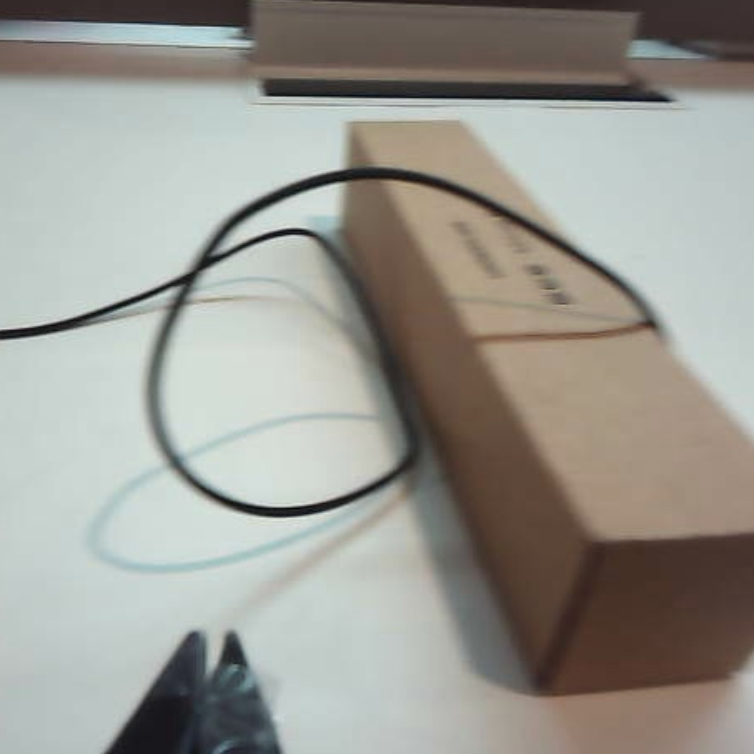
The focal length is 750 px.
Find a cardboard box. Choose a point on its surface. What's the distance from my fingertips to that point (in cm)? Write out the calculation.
Where the fingertips would meet: pixel (213, 659), depth ≈ 9.5 cm
Cardboard box: pixel (641, 536), depth ≈ 18.7 cm
Ahead = object depth - fingertip depth = 18.7 - 9.5 = 9.2 cm
Right of the fingertips ≈ 9.6 cm
Down from the fingertips ≈ 0.7 cm
Total distance = sqrt(ahead^2 + right^2 + down^2) = sqrt(9.2^2 + 9.6^2 + 0.7^2) = 13.3 cm
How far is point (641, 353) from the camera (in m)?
0.249
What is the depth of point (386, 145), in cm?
38.5
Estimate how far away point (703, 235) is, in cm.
47.2
